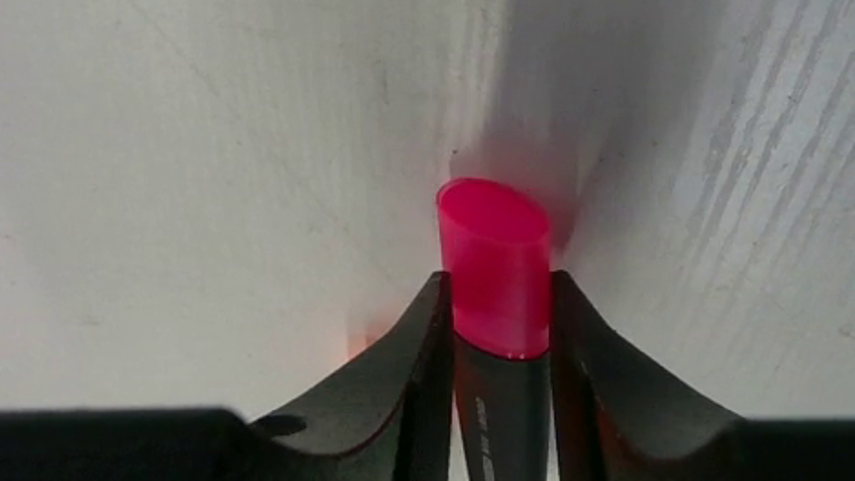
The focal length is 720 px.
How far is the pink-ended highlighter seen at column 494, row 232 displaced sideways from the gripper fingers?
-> Left by 0.2 centimeters.
